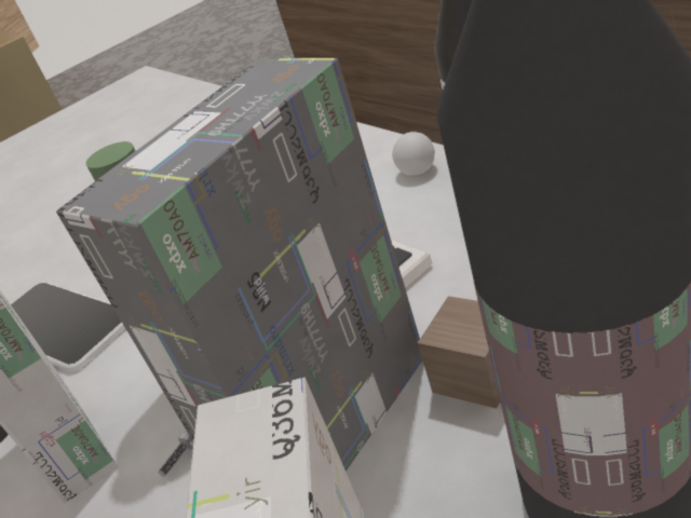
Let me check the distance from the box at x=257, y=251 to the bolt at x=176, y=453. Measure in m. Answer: 0.198
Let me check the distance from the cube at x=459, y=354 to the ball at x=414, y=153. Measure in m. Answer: 0.279
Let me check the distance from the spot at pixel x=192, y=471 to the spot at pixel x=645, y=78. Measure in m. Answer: 0.189
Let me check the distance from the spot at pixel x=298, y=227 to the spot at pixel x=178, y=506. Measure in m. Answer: 0.206
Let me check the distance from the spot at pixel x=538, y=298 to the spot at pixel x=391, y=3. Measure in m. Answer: 0.923
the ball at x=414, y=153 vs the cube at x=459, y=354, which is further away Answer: ball
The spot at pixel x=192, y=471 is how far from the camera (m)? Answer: 0.246
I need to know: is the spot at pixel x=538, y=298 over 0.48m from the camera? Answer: No
